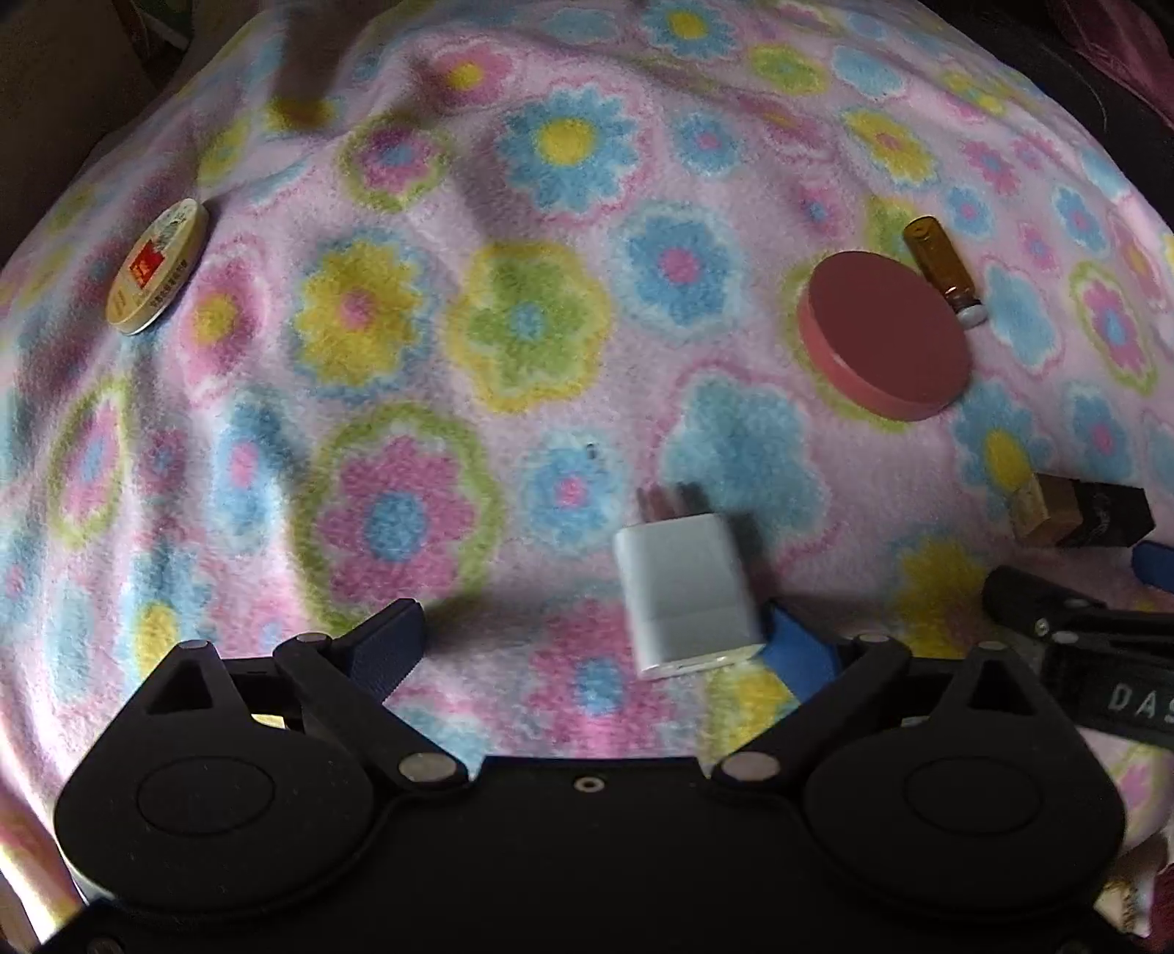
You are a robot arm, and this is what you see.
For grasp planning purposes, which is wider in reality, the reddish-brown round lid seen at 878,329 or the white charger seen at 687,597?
reddish-brown round lid

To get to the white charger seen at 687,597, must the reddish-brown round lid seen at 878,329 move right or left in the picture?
left

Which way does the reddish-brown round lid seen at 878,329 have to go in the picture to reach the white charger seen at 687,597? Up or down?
down

